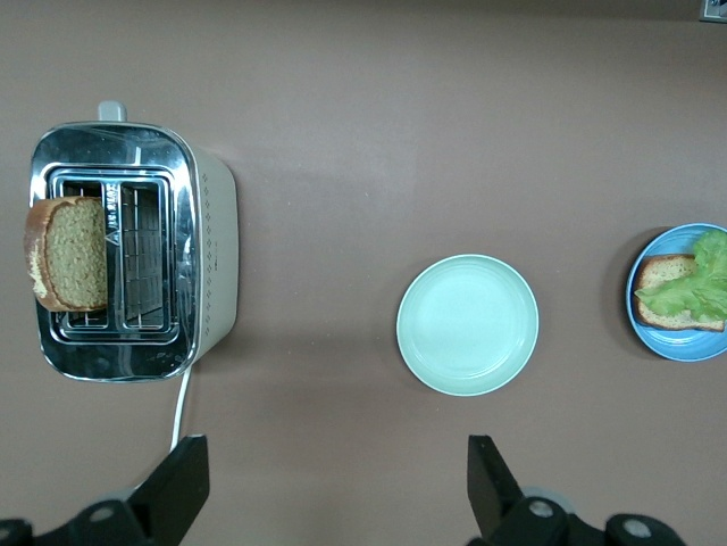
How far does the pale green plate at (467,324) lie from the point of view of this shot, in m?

0.623 metres

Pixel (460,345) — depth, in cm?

62.5 centimetres

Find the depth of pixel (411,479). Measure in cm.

64.5 centimetres

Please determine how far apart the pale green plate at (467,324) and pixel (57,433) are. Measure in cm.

59.3 centimetres

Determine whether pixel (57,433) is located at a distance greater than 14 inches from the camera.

yep

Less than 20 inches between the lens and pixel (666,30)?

nope

